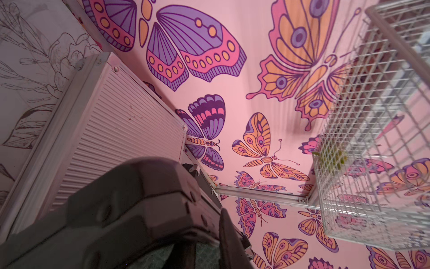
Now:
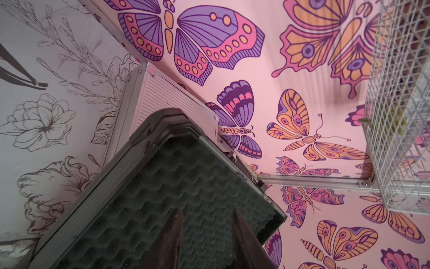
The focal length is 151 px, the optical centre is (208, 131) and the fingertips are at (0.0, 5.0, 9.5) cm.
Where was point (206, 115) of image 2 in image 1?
[175, 124]
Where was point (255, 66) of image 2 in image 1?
[232, 84]
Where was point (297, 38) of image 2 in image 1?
[274, 68]
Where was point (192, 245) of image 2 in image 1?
out of view
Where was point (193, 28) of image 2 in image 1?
[174, 28]
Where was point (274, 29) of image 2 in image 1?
[256, 54]
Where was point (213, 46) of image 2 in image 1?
[194, 53]
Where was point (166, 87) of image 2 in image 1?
[131, 87]
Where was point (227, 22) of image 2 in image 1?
[212, 33]
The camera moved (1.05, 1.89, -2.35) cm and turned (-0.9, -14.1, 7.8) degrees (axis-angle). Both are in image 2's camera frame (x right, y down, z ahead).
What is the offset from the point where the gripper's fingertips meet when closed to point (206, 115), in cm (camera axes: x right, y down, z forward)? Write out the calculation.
In image 1: (175, 124)
Lens distortion: small
Without the rotation = (175, 124) rotated by (0.9, 14.1, -7.8) degrees = (212, 124)
Disparity in y = 124 − 115 = 9 px, too small to triangulate
Depth by eye ≈ 33.2 cm
Right of the camera = (x − centre x) × depth / focal length = (206 − 208) × 33.2 / 151 = -0.4 cm
Down from the camera = (y − centre y) × depth / focal length = (115 − 131) × 33.2 / 151 = -3.5 cm
From the fingertips = (right, down, depth) − fingertips = (-0.4, -3.5, 33.2) − (0.0, 5.0, 9.5) = (-0.4, -8.5, 23.7) cm
Between the fingers? no
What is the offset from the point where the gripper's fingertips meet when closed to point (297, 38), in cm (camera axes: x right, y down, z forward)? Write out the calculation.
In image 1: (274, 68)
Lens distortion: small
Without the rotation = (274, 68) rotated by (0.9, 14.1, -7.8) degrees = (314, 43)
Disparity in x = 314 − 297 = 17 px
Pixels from centre = 314 − 208 = 106 px
Depth = (focal length × move right − pixels from centre × move ahead) / disparity = (151 × 1.05 − 106 × (-2.35)) / 17 = (158.55 − (-249.1)) / 17 = 407.65 / 17 = 24.0 cm
Right of the camera ≈ 14.3 cm
Down from the camera ≈ -14.0 cm
From the fingertips = (right, down, depth) − fingertips = (14.3, -14.0, 24.0) − (0.0, 5.0, 9.5) = (14.3, -19.0, 14.5) cm
Between the fingers? no
